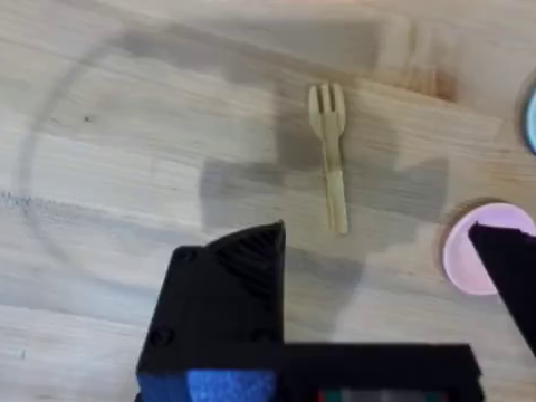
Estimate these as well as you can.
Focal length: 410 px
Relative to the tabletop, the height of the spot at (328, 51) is 0.0 cm.
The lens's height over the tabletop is 29.7 cm.
